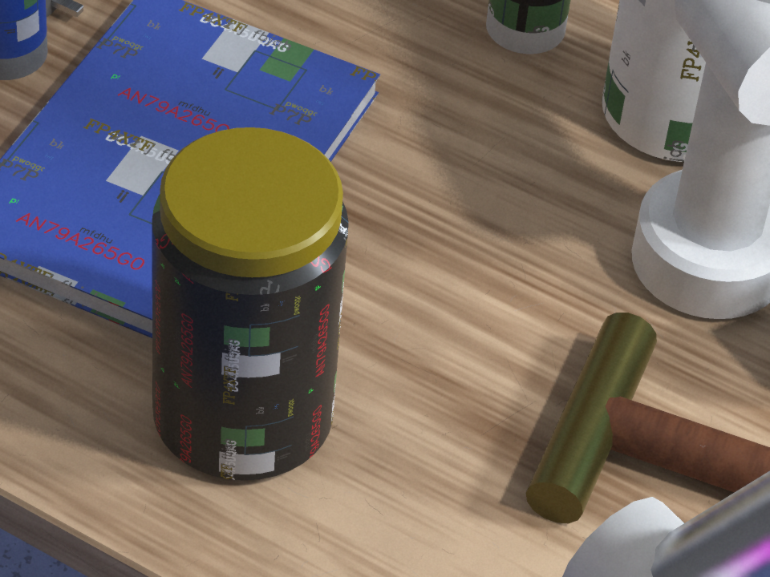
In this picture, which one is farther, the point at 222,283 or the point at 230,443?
the point at 230,443

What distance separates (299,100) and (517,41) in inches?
5.05

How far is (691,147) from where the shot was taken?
1.182m

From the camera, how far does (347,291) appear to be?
4.010 ft

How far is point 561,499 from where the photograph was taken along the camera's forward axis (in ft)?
3.691

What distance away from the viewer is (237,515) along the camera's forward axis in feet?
3.704

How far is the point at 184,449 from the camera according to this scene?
1132mm

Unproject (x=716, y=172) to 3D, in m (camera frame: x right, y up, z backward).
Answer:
(0.153, 0.054, -1.173)

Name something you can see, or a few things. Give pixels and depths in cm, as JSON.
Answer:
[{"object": "jar", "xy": [247, 302], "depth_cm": 104.5}]

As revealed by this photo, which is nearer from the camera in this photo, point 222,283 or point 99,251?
point 222,283

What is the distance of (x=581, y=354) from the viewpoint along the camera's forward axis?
1.205m

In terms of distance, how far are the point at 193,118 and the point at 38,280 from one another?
0.126 meters

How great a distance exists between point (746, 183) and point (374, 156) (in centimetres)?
20.5

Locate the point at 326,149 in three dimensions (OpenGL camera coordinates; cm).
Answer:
(-2.9, 6.9, -126.6)

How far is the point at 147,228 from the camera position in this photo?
1.222m

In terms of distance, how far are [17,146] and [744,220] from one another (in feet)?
1.173

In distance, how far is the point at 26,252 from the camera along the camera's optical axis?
120.7cm

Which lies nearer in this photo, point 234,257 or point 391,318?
point 234,257
